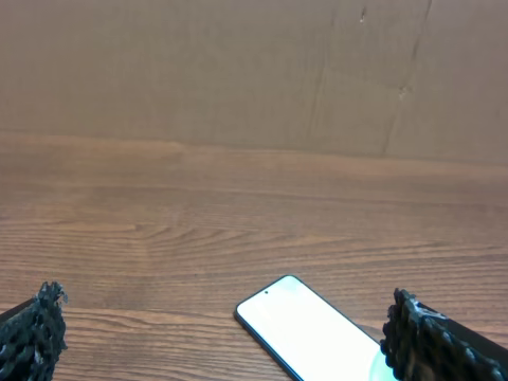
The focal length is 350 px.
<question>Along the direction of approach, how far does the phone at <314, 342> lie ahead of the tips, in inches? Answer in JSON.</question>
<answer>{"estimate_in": 4.9}</answer>
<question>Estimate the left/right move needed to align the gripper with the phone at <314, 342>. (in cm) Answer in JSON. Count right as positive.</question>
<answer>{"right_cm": 6.9}</answer>
